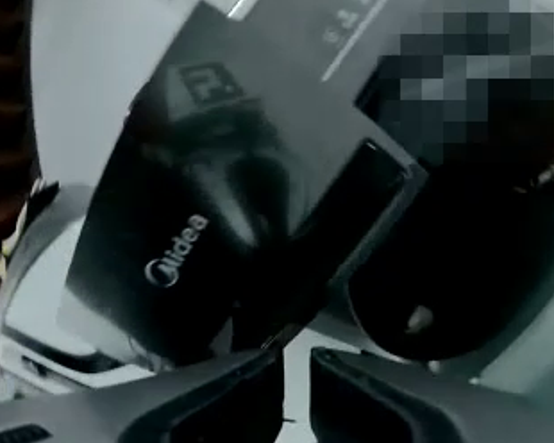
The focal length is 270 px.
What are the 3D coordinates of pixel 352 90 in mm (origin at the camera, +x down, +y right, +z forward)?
(-126, 71, 238)

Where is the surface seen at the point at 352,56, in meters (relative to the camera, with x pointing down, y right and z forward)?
(-0.157, 0.070, 0.228)

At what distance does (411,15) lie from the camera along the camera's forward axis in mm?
218

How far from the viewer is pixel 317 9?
8.35 inches

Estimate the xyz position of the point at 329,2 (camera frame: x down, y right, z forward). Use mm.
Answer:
(-205, 46, 210)

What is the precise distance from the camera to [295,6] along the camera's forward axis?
210 mm

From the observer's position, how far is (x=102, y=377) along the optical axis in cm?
44.7

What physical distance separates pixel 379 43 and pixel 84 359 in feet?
2.203

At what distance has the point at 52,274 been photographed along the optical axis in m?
0.420

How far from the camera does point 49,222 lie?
457 millimetres

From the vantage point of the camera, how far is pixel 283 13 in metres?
0.212

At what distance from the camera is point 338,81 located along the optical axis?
0.234 metres

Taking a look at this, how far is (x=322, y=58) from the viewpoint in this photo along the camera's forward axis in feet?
0.744
